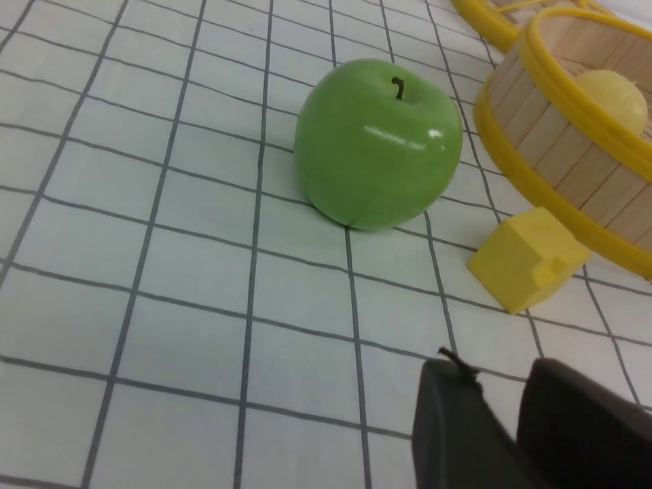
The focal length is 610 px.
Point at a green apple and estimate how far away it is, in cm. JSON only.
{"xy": [377, 131], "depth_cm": 26.3}
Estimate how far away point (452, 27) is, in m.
0.535
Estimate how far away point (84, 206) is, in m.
0.264
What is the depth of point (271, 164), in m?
0.325
